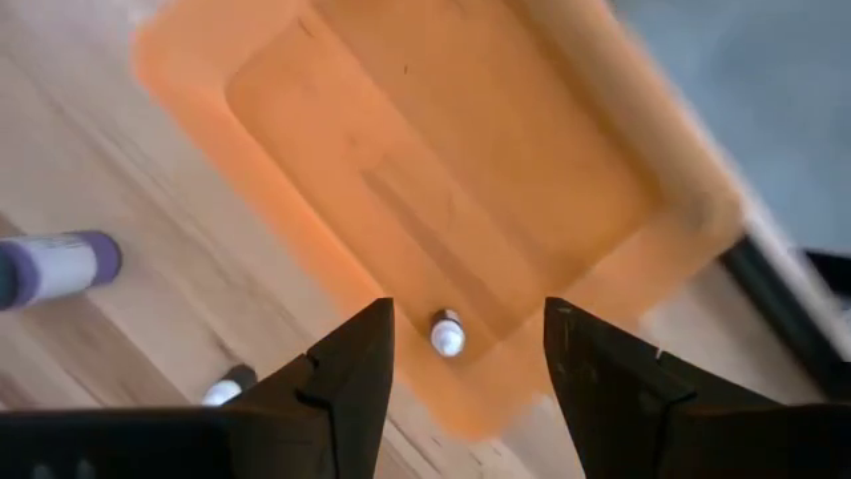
Q: From the camera's view, to sweep the bottle located at <63, 264> away from the gripper, do you sweep to the left?
A: yes
Q: After mirroring the image left-to-right, is the bottle located at <63, 264> on the left or right side?
A: right
